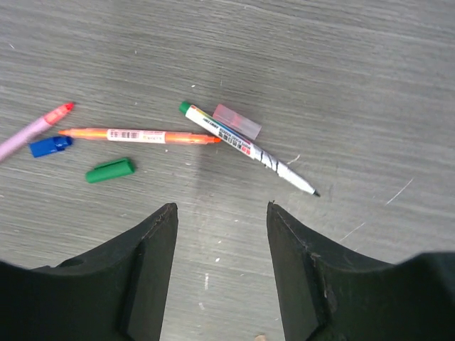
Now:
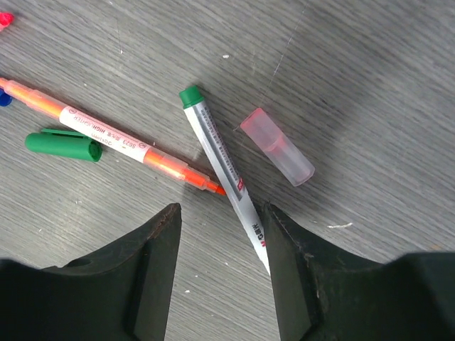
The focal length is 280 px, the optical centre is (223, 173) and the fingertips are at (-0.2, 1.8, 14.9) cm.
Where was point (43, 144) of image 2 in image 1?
[97, 174]
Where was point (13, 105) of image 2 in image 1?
[73, 153]
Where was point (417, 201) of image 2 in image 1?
[326, 126]
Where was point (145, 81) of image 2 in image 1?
[152, 114]
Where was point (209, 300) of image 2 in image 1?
[235, 260]
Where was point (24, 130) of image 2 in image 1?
[80, 174]
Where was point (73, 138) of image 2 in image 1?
[115, 164]
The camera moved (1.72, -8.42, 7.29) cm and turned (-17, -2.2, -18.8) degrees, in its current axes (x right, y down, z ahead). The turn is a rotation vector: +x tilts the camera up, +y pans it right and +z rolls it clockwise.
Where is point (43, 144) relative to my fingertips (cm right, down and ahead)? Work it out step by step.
Same point in image 1: (97, 174)
Lens distortion: small
With the camera's turn undone = (97, 174) rotated by (17, 2.2, 18.8) degrees = (122, 49)
Disparity in y = 49 - 144 = -95 px
Pixels from centre = 49 - 173 = -124 px
Depth = (focal length * move down - pixels from centre * move ahead) / disparity = (280 * (-8.42) - (-124) * 7.29) / (-95) = (-2357.6 - (-903.96)) / (-95) = -1453.64 / (-95) = 15.3 cm
Right of the camera = (x - centre x) * depth / focal length = (43 - 223) * 15.3 / 280 = -9.8 cm
Down from the camera = (y - centre y) * depth / focal length = (144 - 173) * 15.3 / 280 = -1.6 cm
Offset = (right, down, depth) - fingertips = (-9.8, -1.6, 15.3) - (-0.2, 1.8, 14.9) = (-9.6, -3.4, 0.4) cm
Between the fingers? no
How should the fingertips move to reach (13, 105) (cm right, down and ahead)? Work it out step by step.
Same point in image 1: (73, 153)
Lens distortion: small
With the camera's turn undone = (73, 153) rotated by (17, 2.2, 18.8) degrees = (103, 17)
Disparity in x = 103 - 13 = 90 px
Pixels from centre = 103 - 223 = -120 px
Depth = (focal length * move right - pixels from centre * move ahead) / disparity = (280 * 1.72 - (-120) * 7.29) / 90 = (481.6 - (-874.8)) / 90 = 1356.4 / 90 = 15.1 cm
Right of the camera ~ -11.5 cm
Down from the camera ~ -3.7 cm
Offset = (right, down, depth) - fingertips = (-11.5, -3.7, 15.1) - (-0.2, 1.8, 14.9) = (-11.3, -5.5, 0.2) cm
Between the fingers? no
